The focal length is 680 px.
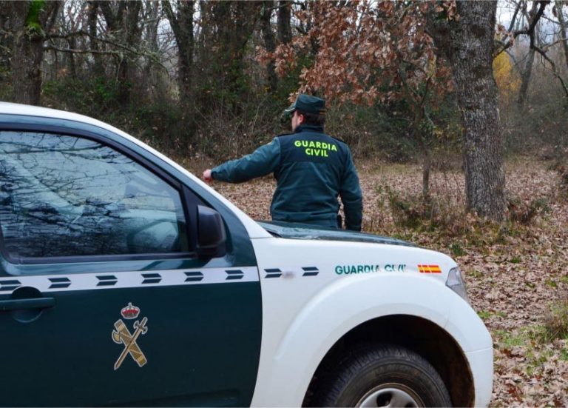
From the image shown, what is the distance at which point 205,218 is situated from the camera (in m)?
3.02

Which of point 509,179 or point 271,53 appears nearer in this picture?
point 271,53

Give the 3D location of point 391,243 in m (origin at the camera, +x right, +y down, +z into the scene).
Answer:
(0.61, 0.22, 3.85)

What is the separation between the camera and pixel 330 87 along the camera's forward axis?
43.9 ft

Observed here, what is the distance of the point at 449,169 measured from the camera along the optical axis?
49.5ft

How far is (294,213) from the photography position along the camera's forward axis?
16.4ft

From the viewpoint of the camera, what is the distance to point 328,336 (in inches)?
131

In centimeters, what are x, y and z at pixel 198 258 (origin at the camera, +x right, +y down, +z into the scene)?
(-39, 24, 309)

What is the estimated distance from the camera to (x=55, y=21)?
822 inches

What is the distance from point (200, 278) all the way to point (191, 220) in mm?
278

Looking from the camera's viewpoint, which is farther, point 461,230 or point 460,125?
point 460,125

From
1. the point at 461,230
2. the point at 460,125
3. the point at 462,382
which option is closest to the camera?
the point at 462,382

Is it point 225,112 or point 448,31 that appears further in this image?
point 225,112

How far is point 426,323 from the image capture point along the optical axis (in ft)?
12.2

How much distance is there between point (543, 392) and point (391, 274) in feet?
7.78

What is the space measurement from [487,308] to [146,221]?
5.59m

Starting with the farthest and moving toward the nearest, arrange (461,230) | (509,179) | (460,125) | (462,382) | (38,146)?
1. (509,179)
2. (460,125)
3. (461,230)
4. (462,382)
5. (38,146)

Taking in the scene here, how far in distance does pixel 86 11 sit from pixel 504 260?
18.4m

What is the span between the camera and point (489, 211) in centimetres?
1174

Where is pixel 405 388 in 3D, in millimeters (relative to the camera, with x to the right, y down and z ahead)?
(631, 956, 3545)

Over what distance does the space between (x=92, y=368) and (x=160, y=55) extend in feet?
55.5

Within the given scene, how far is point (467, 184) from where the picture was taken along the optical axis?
39.4 ft

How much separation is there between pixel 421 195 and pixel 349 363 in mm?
9302
